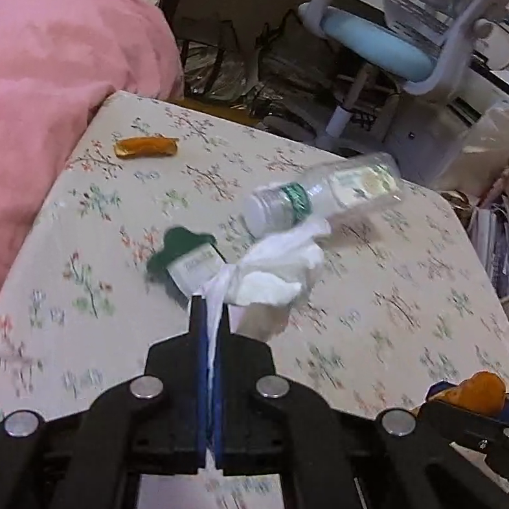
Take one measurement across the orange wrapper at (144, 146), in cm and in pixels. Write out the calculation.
Real span ≈ 6.3 cm
Endpoints: (113, 148), (177, 145)
Apparent span = sqrt((177 - 113)^2 + (148 - 145)^2) = 64 px
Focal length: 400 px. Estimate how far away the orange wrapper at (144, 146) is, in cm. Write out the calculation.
Depth = focal length * real span / apparent span = 400 * 6.3 / 64 = 39.4 cm
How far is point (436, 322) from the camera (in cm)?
32.9
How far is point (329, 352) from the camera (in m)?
0.273
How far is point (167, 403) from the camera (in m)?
0.077
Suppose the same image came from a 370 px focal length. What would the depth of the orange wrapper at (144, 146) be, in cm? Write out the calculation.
Depth = focal length * real span / apparent span = 370 * 6.3 / 64 = 36.4 cm
